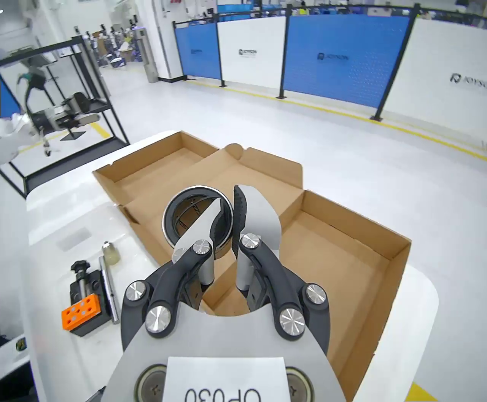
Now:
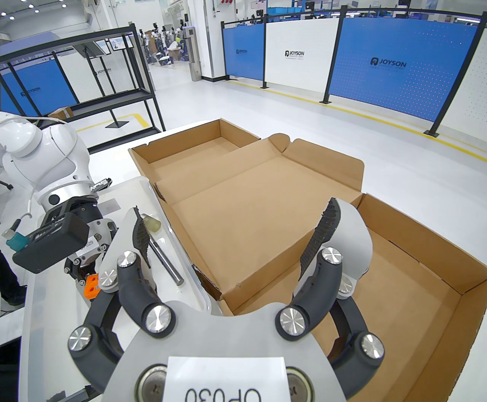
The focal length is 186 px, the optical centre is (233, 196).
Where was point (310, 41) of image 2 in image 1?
[262, 39]
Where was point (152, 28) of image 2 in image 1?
[99, 29]
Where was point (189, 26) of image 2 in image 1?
[139, 27]
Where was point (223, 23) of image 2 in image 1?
[174, 23]
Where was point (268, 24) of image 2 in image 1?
[219, 23]
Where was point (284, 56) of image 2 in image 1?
[238, 55]
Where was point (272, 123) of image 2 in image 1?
[234, 121]
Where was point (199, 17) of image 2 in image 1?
[149, 17]
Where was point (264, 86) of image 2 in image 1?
[222, 85]
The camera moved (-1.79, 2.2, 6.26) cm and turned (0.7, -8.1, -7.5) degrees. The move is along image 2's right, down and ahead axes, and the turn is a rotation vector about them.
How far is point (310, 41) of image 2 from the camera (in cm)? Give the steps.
Match in image 1: (262, 39)
Lens distortion: too large to triangulate
Estimated depth ~ 261.5 cm
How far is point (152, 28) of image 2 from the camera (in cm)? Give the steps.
Match in image 1: (99, 29)
Lens distortion: too large to triangulate
Estimated depth ~ 434.7 cm
